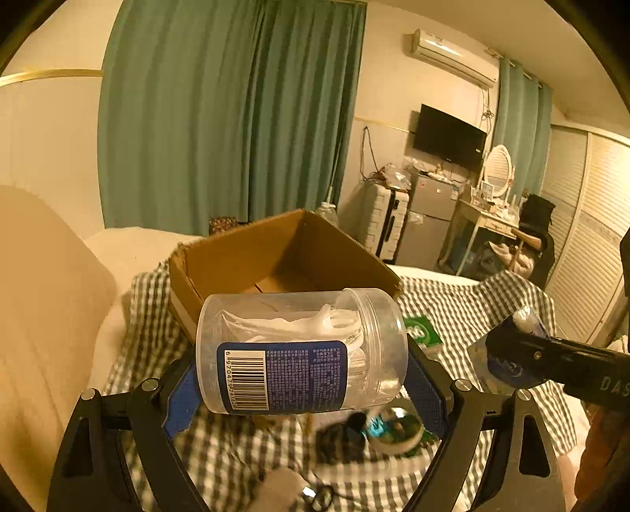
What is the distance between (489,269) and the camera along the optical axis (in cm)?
141.9

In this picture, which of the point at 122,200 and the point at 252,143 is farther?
the point at 252,143

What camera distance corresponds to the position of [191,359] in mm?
82

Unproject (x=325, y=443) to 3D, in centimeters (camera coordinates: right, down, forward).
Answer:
(2.6, 22.9, 25.6)

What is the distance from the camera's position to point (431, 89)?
4.826 feet

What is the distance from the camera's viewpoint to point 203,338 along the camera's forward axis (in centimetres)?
8.5

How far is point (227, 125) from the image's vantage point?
1.59 m

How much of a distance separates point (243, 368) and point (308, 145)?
216.4cm

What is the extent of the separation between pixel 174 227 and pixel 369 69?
77.58 inches

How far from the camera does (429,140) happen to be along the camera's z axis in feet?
5.50

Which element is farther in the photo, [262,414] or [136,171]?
[136,171]

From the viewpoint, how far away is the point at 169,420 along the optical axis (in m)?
0.06

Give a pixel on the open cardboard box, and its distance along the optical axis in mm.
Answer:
(244, 260), 384 mm

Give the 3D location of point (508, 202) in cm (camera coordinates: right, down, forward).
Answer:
(206.4, -67.6, 174.1)

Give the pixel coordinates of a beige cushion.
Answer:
(43, 314)

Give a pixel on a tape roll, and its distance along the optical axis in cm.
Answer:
(398, 429), 25.3 cm

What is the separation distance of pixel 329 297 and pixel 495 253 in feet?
6.08

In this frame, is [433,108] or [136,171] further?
[433,108]

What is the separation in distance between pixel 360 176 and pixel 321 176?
0.35 metres

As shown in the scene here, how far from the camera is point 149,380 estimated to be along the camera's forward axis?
68 millimetres
